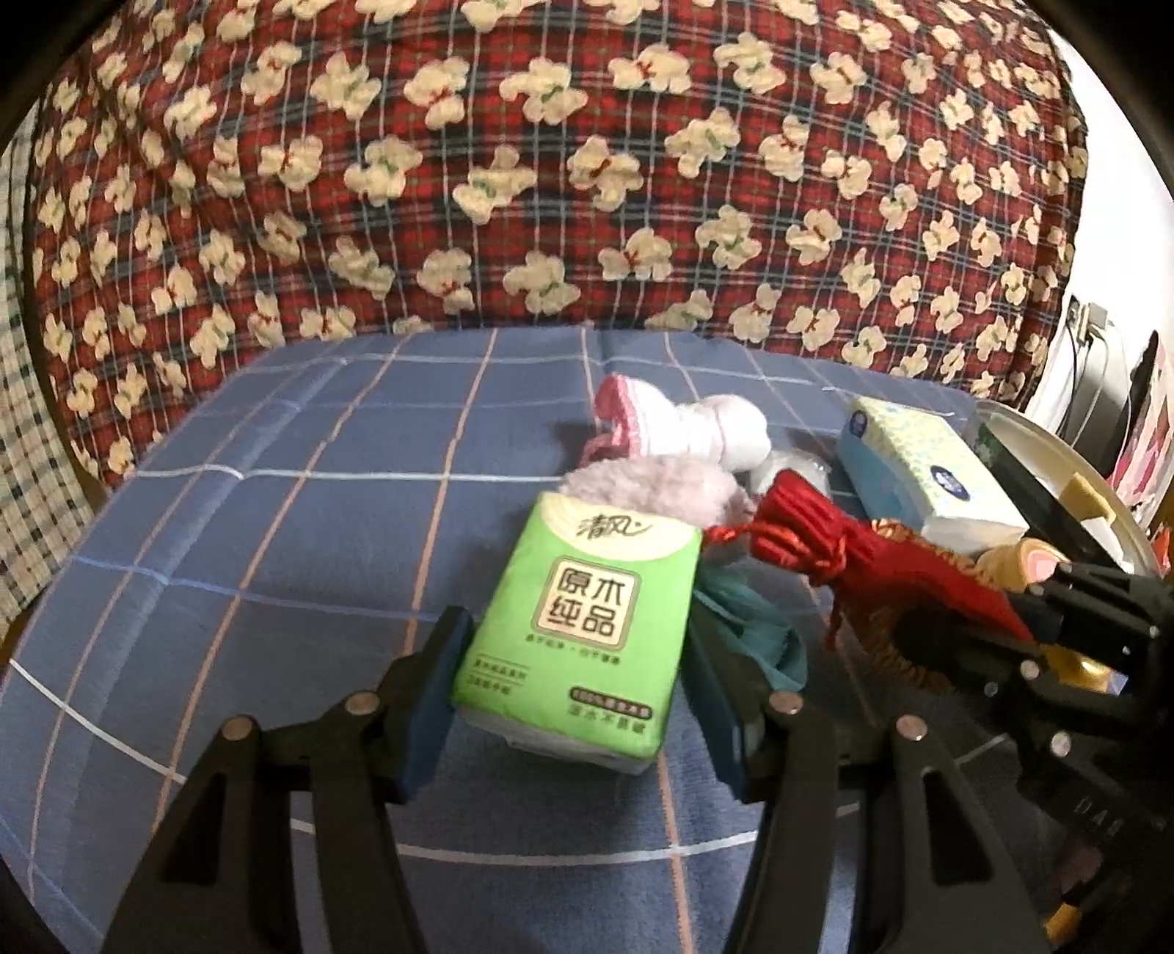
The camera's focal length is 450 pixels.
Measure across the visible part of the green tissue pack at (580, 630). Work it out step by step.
True span ≈ 4.7 cm
Endpoints: (487, 610), (680, 652)
Apparent span = √((680 - 487)² + (652 - 610)²) = 198 px
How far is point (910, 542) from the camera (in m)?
0.112
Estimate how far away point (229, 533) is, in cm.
18.8
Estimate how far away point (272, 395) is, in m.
0.312
